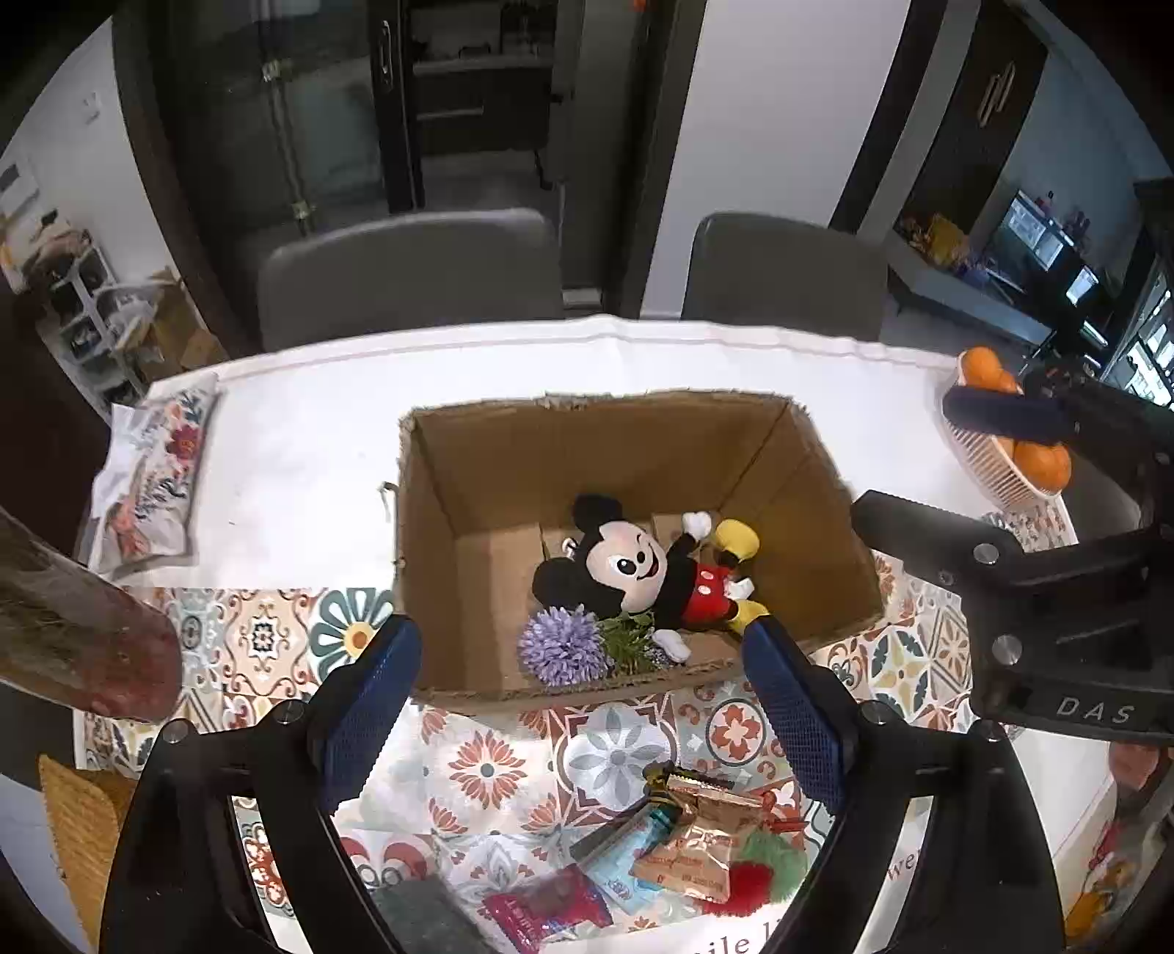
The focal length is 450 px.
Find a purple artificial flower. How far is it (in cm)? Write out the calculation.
Position in the image: (560, 647)
Edge pixels: (519, 657), (599, 637)
Size in the image = √((599 − 519)² + (657 − 637)²) = 82 px
Physical size ≈ 5.1 cm
Distance from the camera = focal length × physical size ÷ size in the image = 450 × 5.1 ÷ 82 = 28.0 cm
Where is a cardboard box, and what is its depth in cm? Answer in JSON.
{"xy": [491, 478], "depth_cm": 28.3}
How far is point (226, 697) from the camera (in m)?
0.259
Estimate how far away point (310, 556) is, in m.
0.328
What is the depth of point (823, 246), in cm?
50.3
